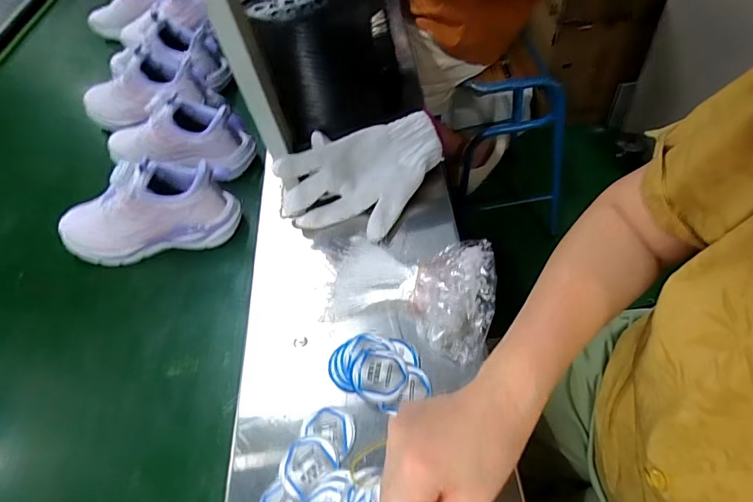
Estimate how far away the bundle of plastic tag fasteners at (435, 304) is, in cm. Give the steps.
Opposite edges: (328, 301), (496, 300)
Actual span across the line of sight: about 17.2 cm
Span in the image = sqrt((496 - 328)^2 + (301 - 300)^2) = 168 px
Focal length: about 440 px
Distance from the camera = focal length * actual span / span in the image = 440 * 17.2 / 168 = 45.0 cm
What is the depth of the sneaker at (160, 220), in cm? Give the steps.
Opposite edges: (58, 235), (237, 199)
Actual span across the line of sight: about 21.5 cm
Span in the image = sqrt((237 - 58)^2 + (235 - 199)^2) = 183 px
Distance from the camera = focal length * actual span / span in the image = 440 * 21.5 / 183 = 51.7 cm
